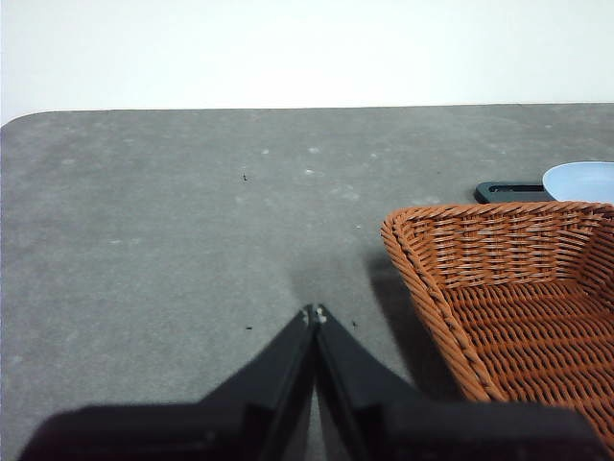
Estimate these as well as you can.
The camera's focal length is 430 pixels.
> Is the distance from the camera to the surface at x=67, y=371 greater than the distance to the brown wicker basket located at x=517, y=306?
no
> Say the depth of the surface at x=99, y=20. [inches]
approx. 25.1in
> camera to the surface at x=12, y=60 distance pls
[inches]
approx. 25.3in
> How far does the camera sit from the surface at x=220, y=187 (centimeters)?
approx. 48.3cm
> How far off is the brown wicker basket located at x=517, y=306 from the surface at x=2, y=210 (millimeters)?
approx. 468mm
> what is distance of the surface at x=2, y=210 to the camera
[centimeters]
approx. 42.5cm
